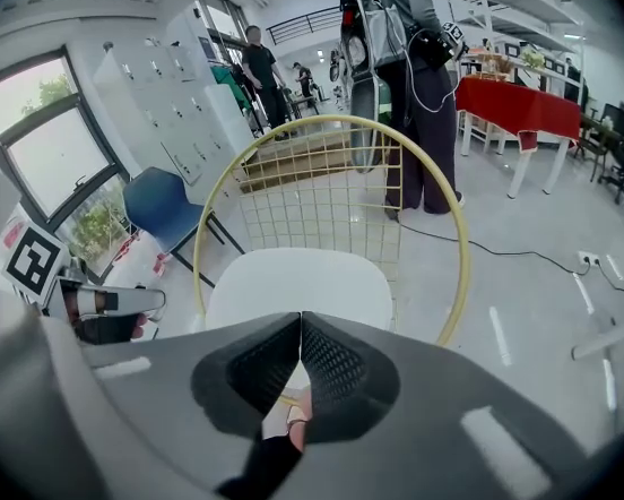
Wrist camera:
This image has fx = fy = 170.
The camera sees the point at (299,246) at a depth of 3.7 ft.
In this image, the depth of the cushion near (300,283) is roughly 1.2 ft.
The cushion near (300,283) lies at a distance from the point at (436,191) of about 3.2 ft.
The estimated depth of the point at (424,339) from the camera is 2.0 ft.
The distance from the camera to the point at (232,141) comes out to 5.4 ft.
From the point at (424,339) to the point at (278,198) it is 5.0 ft.
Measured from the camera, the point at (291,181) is 5.7 ft away.
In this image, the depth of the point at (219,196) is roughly 5.0 ft.
